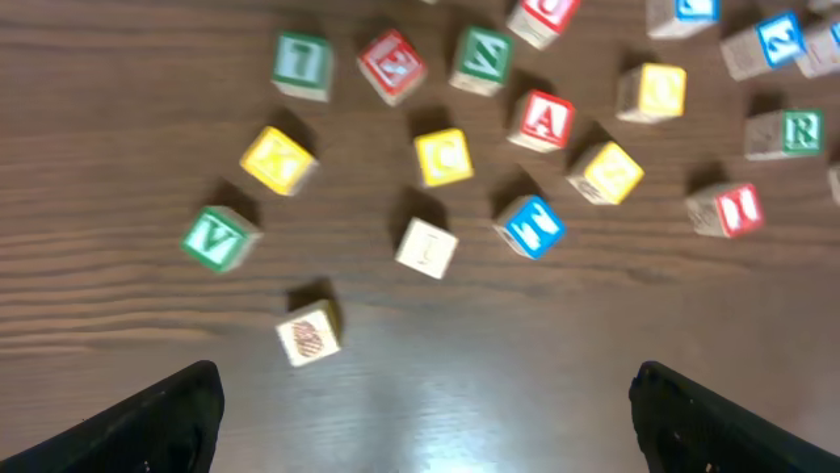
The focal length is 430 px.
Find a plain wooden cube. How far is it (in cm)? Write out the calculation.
Location: (307, 334)
Edge pixels: (300, 308), (320, 357)
Apparent span = sqrt((320 - 300)^2 + (357 - 308)^2) = 53 px
Real span ≈ 3.3 cm
Depth = focal length * real span / apparent span = 430 * 3.3 / 53 = 26.8 cm
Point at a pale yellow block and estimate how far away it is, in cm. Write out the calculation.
Location: (613, 172)
Edge pixels: (596, 156), (629, 189)
Apparent span = sqrt((629 - 596)^2 + (189 - 156)^2) = 47 px
Real span ≈ 3.2 cm
Depth = focal length * real span / apparent span = 430 * 3.2 / 47 = 29.3 cm
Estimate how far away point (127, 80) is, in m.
0.27
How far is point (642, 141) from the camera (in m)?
0.31
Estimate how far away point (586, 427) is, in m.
0.32
